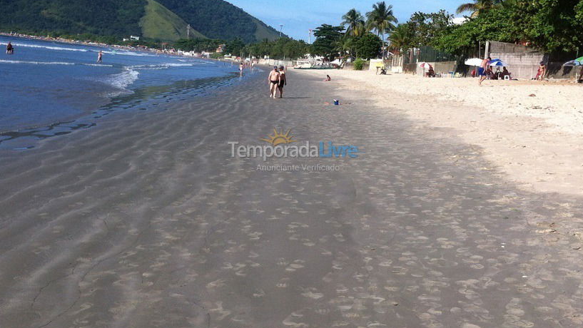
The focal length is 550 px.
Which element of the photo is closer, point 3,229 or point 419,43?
point 3,229

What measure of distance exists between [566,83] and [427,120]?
1659 centimetres

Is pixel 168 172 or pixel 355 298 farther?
pixel 168 172

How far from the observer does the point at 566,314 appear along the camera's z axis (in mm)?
4012

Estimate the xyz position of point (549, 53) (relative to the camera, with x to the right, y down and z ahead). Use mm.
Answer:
(15743, -6785, 33517)

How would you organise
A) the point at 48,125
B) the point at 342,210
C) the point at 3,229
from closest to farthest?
the point at 3,229 < the point at 342,210 < the point at 48,125

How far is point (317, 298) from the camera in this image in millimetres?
4184

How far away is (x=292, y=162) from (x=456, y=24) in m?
52.7

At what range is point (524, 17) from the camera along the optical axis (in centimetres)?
3295

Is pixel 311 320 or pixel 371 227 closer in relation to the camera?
pixel 311 320

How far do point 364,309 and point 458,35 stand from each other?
45494 millimetres

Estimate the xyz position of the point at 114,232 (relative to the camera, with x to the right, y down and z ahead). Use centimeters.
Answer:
(-175, 67, 553)

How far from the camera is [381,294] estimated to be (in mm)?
4284

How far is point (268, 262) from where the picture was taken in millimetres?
4914

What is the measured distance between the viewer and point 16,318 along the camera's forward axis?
3.66m

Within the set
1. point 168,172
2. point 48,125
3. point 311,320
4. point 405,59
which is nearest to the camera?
point 311,320

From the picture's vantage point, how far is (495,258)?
516cm

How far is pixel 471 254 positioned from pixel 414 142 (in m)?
7.35

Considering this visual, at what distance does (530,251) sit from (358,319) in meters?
2.42

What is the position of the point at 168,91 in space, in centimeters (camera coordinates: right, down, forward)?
(-600, -353, 2691)

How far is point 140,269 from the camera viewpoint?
4.60m

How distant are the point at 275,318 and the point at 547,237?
3.43 m

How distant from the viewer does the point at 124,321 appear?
12.0ft
